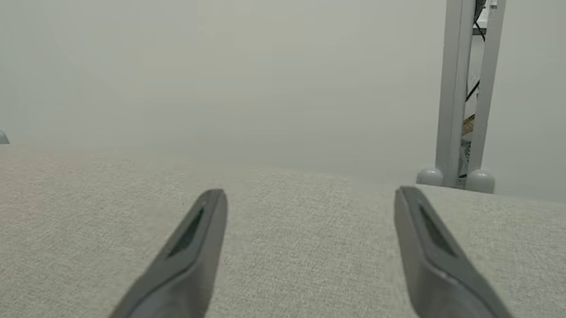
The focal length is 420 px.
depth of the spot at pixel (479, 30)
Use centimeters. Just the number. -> 52
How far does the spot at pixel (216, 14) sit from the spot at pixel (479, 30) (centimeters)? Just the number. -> 38
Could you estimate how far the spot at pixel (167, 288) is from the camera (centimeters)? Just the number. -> 8
